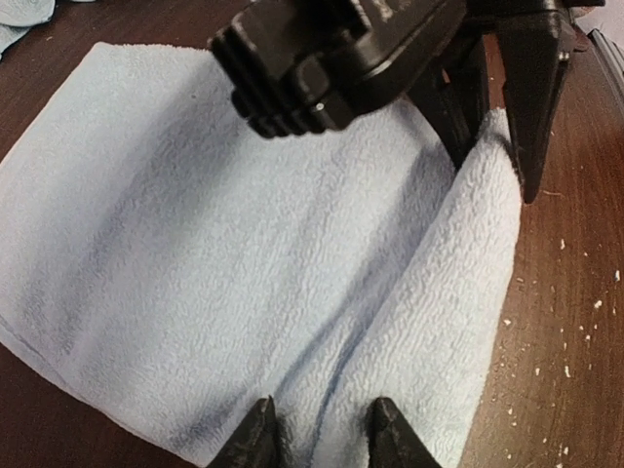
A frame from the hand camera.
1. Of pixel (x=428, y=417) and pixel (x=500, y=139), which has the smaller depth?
pixel (x=428, y=417)
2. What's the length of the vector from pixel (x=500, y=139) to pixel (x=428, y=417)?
11.1 cm
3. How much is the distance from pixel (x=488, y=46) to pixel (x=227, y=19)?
20.8 cm
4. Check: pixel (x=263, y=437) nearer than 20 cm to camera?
yes
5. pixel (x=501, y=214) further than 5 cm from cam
yes
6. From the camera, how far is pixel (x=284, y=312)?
10.8 cm
